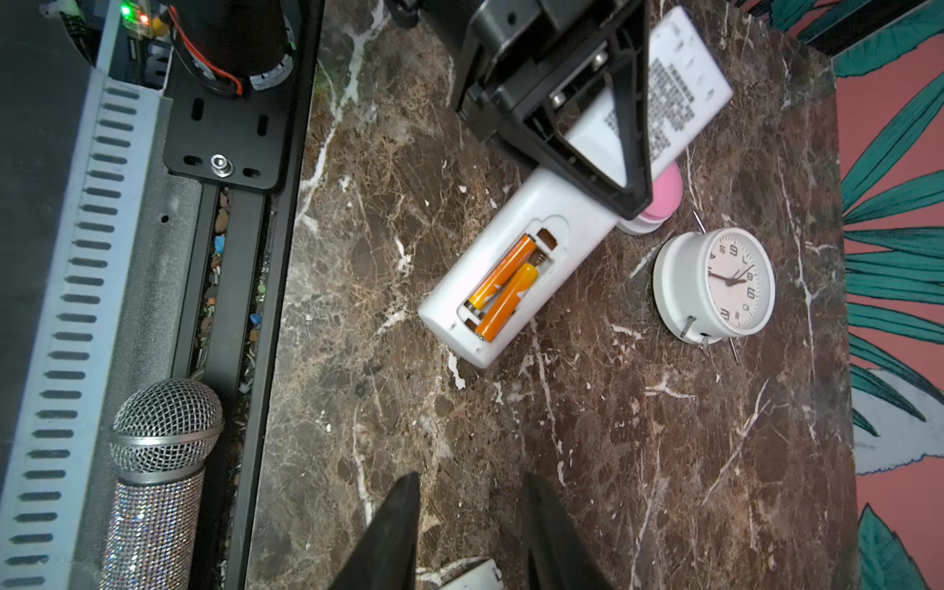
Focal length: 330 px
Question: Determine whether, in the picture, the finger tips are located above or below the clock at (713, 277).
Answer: below

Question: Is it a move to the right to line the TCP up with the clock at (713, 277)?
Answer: yes

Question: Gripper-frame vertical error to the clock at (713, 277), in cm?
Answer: down 3.6 centimetres

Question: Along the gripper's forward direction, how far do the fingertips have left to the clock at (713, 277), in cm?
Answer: 24.0 centimetres

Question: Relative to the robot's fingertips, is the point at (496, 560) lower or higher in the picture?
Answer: lower

